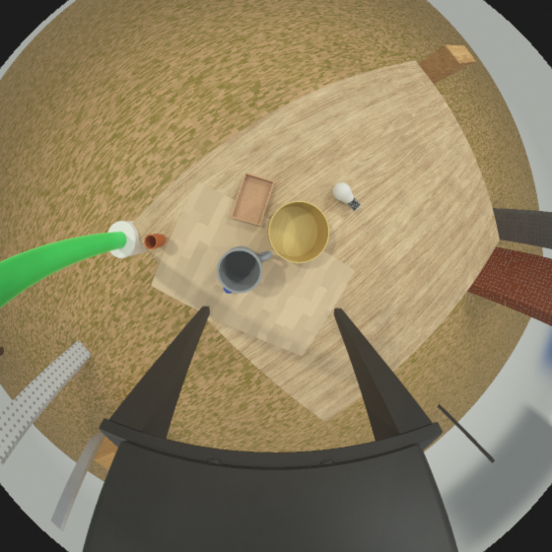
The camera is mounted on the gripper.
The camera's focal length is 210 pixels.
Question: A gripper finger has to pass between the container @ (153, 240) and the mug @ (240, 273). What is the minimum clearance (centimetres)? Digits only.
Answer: 14.3

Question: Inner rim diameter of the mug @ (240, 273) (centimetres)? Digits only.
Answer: 7.5

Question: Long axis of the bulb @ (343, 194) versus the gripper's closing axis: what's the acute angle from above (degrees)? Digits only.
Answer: 39

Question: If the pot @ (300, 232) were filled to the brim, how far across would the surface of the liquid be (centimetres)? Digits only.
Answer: 12.3

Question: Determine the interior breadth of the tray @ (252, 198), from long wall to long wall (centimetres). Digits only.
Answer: 6.2

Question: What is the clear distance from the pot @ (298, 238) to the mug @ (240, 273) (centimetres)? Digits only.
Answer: 0.7

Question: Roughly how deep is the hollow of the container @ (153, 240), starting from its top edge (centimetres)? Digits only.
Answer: 5.5

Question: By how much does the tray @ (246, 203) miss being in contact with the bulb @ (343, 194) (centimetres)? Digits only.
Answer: 13.7

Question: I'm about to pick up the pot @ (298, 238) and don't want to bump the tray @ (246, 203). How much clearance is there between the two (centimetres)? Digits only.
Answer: 1.5

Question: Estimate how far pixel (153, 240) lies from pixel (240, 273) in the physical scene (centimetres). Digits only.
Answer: 21.9

